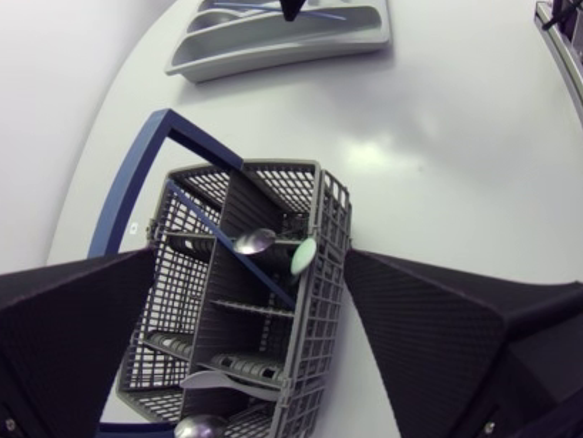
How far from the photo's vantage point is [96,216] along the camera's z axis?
495mm

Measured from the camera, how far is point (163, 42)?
0.619m

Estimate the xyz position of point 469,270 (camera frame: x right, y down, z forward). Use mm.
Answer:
(168, 51, 270)

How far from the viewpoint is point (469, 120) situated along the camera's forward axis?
1.021ft

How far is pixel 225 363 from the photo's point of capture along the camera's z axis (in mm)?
235

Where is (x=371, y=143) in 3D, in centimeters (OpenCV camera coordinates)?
(9.1, -8.3, 34.9)

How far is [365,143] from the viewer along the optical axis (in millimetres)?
352

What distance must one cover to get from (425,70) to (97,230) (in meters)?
0.389

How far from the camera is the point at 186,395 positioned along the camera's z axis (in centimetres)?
20.7

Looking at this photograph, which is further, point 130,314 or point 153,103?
point 153,103

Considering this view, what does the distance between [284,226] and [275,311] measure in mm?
141

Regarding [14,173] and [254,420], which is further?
[14,173]

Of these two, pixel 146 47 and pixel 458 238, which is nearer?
pixel 458 238

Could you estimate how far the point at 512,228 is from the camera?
0.263 metres

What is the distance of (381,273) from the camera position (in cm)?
8.6

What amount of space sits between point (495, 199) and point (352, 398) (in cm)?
23.4

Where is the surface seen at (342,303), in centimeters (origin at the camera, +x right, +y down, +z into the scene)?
(5.1, 8.2, 30.6)

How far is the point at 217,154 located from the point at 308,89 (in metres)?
0.235

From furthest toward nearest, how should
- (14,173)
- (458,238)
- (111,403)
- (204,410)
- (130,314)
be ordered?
(14,173), (111,403), (458,238), (204,410), (130,314)

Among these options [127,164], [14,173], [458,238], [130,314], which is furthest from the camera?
[14,173]

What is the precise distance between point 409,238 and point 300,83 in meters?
0.257

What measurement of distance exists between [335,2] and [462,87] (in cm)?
22.2

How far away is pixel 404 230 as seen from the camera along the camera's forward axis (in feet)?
1.007
